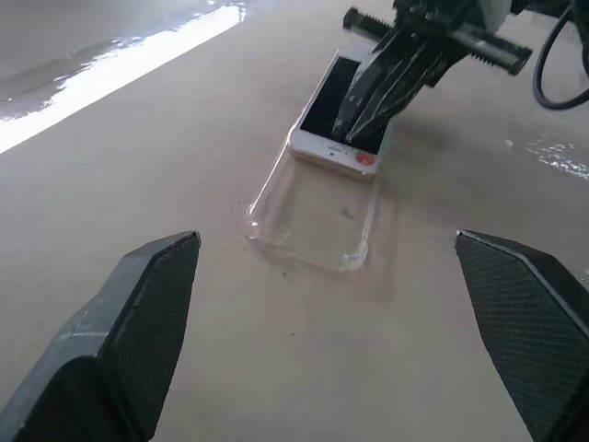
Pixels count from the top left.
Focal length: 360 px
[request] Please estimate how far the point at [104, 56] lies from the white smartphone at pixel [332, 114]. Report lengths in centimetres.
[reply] 16.4cm
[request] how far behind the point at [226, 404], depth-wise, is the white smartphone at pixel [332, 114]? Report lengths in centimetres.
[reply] 11.7cm
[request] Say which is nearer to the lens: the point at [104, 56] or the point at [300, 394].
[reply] The point at [300, 394]
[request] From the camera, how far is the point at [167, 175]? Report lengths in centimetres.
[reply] 18.2cm
